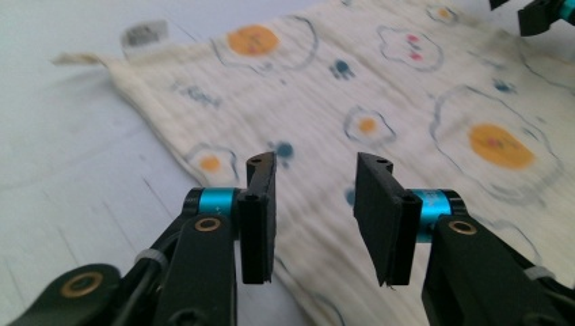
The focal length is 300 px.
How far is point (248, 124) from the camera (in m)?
0.169
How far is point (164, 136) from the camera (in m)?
0.158
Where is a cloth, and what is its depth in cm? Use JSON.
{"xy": [384, 78], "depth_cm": 20.6}
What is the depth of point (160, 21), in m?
0.217
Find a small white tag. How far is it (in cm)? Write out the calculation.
Location: (144, 37)
Edge pixels: (121, 43), (166, 31)
Apparent size = √((166 - 121)² + (43 - 31)²) = 47 px
True size ≈ 3.2 cm
Depth = focal length × true size / apparent size = 300 × 3.2 / 47 = 20.4 cm
